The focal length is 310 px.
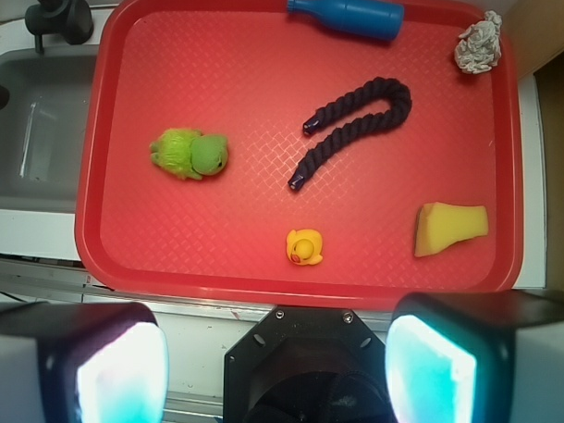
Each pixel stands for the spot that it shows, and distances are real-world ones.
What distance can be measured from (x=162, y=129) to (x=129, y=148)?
3.8cm

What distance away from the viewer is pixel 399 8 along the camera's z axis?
28.0 cm

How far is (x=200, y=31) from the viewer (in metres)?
0.304

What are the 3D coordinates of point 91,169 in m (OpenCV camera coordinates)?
(-0.183, -0.040, 0.278)

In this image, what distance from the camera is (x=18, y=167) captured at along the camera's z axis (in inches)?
11.97

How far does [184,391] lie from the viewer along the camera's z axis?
277mm

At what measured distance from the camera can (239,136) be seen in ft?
0.960

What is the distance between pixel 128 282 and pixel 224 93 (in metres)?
0.202

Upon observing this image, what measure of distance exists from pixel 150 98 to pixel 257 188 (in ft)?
0.471

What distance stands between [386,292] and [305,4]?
0.926ft

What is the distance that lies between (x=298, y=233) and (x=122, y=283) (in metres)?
0.168

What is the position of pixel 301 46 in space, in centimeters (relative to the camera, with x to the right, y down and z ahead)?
(2.0, -16.6, 30.3)

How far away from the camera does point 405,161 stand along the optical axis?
293 mm

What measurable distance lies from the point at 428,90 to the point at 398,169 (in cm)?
8.9

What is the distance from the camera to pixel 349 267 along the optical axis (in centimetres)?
28.1

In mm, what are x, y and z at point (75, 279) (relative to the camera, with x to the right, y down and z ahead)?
(-210, 70, 291)

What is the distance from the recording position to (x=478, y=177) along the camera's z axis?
294 millimetres

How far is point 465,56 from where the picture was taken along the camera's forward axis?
11.31 inches
